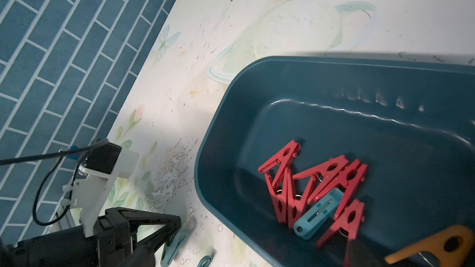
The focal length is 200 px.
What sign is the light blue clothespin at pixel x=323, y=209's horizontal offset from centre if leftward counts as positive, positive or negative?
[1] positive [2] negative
2
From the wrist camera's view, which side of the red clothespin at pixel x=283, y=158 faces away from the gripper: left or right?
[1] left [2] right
2
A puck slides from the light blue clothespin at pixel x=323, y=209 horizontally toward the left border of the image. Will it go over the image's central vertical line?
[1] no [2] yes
2
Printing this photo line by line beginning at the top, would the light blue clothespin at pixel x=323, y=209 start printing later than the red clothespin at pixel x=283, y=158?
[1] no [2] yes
2
